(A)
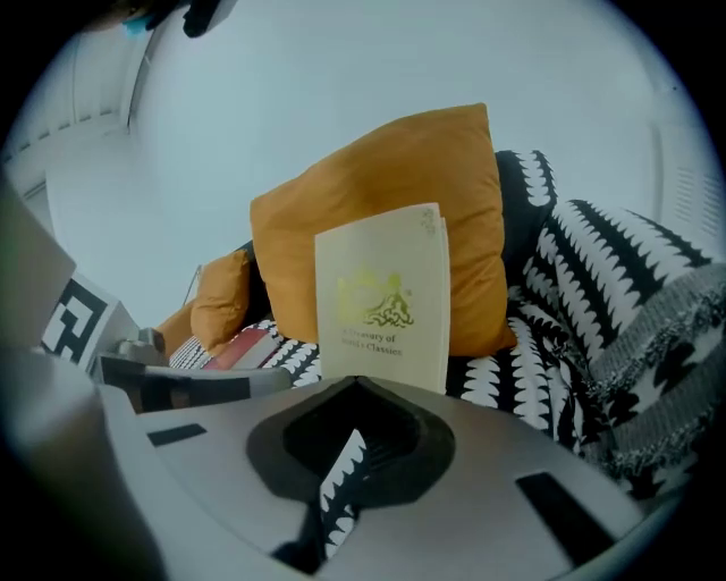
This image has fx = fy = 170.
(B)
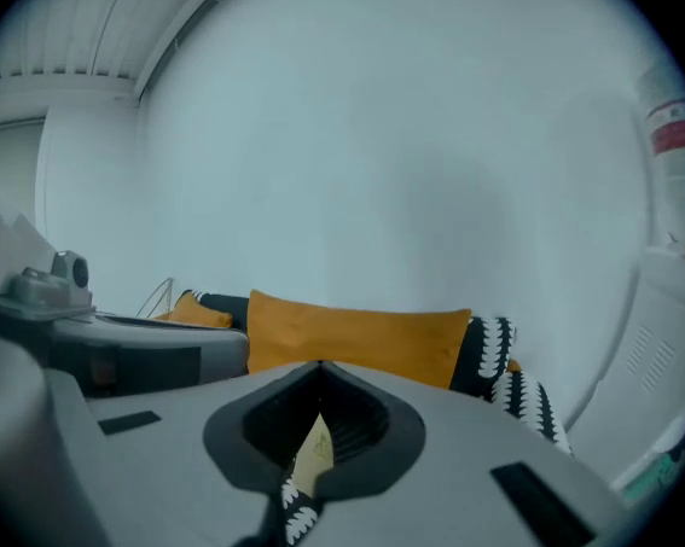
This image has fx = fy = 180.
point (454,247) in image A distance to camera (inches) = 7.3
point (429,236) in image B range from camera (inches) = 16.0
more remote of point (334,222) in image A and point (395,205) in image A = point (334,222) in image A
